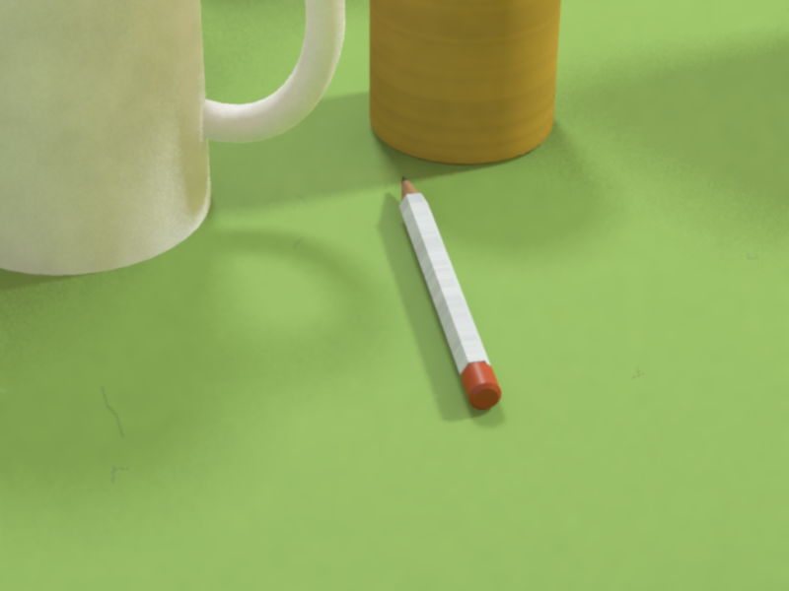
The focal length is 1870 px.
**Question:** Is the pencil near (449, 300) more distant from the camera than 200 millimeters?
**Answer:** Yes.

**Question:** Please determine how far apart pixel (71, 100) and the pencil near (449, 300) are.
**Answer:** 102 millimeters.

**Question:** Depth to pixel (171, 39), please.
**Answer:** 456 millimeters.

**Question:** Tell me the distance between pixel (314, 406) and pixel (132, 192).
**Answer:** 79 millimeters.

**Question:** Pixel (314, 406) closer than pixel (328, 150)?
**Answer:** Yes.

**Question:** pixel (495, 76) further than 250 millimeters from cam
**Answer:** Yes.

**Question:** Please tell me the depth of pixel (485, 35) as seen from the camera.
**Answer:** 498 millimeters.

